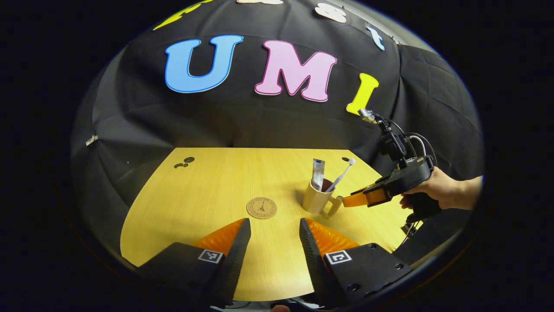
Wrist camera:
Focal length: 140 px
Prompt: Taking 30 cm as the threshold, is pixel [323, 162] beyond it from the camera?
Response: yes

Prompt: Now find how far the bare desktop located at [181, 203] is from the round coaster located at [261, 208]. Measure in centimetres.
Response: 25.1 cm

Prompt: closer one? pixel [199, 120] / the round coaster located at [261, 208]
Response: the round coaster located at [261, 208]

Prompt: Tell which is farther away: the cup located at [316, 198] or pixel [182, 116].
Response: pixel [182, 116]

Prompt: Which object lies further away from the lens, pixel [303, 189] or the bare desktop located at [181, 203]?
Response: pixel [303, 189]

